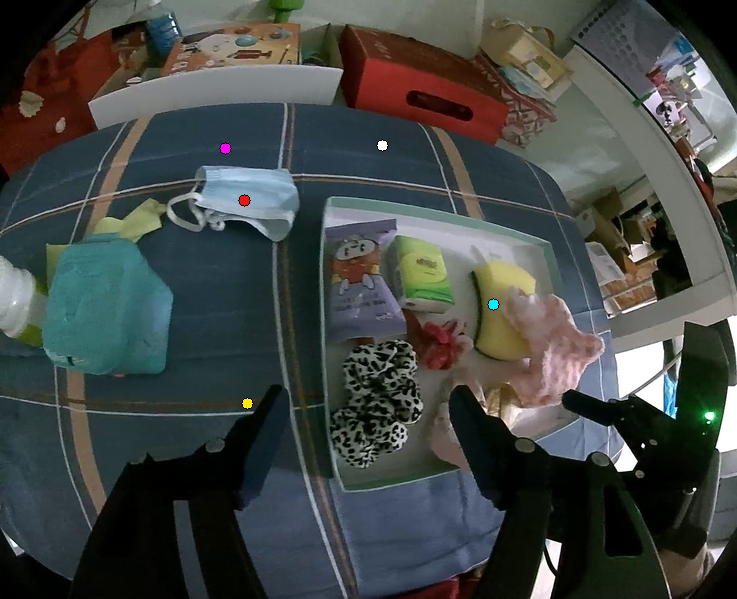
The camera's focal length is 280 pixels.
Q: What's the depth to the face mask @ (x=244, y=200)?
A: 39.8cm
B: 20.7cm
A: B
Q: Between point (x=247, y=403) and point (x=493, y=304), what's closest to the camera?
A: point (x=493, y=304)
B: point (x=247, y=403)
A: B
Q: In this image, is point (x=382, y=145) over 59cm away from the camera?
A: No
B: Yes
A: A
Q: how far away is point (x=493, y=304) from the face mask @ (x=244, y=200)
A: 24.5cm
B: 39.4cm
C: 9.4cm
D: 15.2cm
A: A
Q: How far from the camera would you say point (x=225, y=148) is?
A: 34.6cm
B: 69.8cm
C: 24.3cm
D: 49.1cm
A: C
